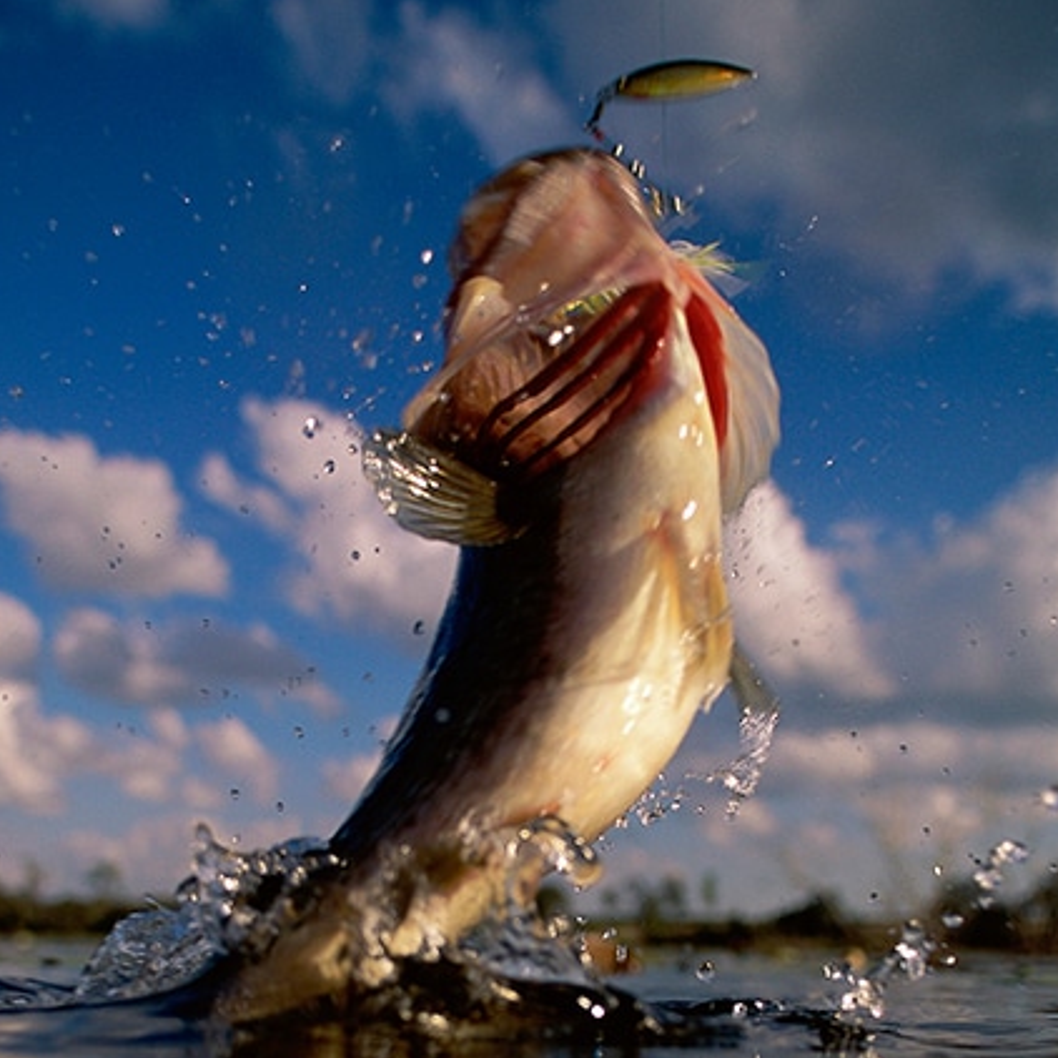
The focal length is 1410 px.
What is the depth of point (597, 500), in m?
0.56
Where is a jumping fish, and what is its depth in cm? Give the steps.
Position in the image: (547, 570)
Edges: (397, 976), (638, 186)
Size in the image = sqrt((638 - 397)^2 + (976 - 186)^2) = 826 px
Real size: about 32.8 cm
Depth = focal length * real size / size in the image = 1410 * 32.8 / 826 = 56.0 cm
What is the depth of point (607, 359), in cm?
56.2
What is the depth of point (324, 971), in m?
0.51
